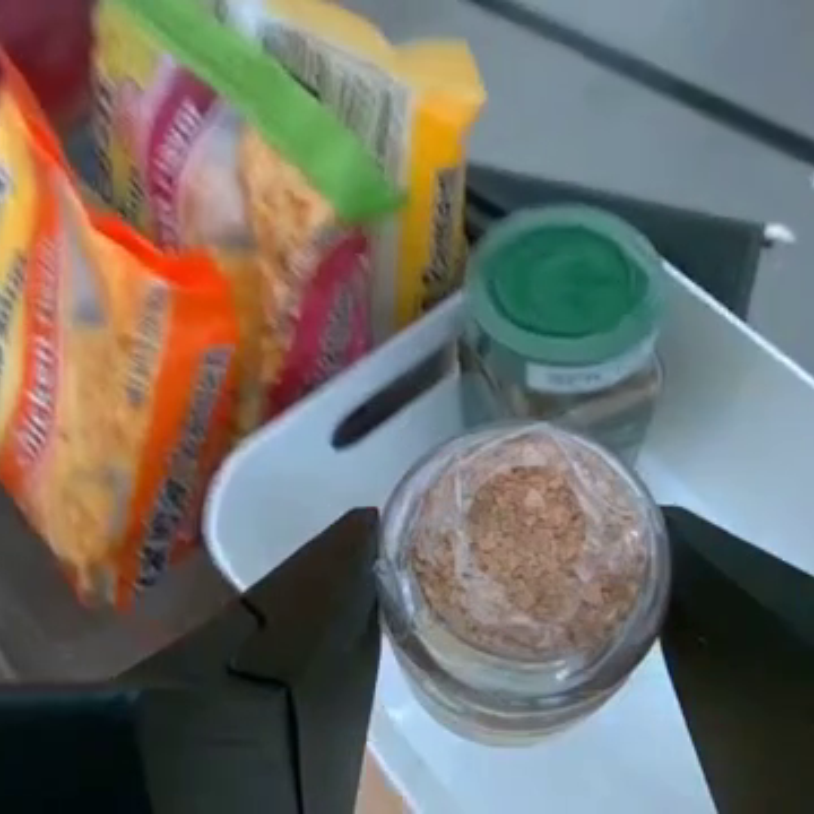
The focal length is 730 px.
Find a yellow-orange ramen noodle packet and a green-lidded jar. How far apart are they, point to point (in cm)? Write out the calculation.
Yellow-orange ramen noodle packet: at (109, 315), depth ≈ 16.5 cm
Green-lidded jar: at (566, 267), depth ≈ 16.2 cm
Offset in the image plane ≈ 10.3 cm
Depth offset = 16.5 - 16.2 = 0.3 cm
Total distance = √(offset in the image plane² + depth offset²) = √(10.3² + 0.3²) = 10.3 cm
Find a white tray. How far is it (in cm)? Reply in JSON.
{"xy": [763, 455], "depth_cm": 20.8}
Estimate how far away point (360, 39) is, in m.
0.171
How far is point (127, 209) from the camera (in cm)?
20.9
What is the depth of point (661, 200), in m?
1.432
